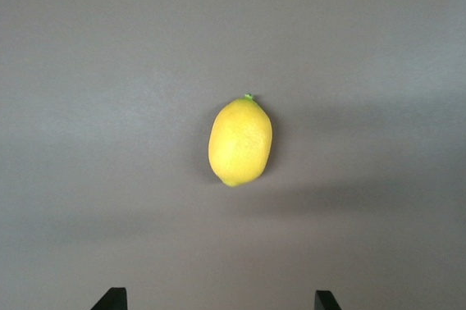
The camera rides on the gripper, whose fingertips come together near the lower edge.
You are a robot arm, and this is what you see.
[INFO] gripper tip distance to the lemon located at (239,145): 17.2 cm
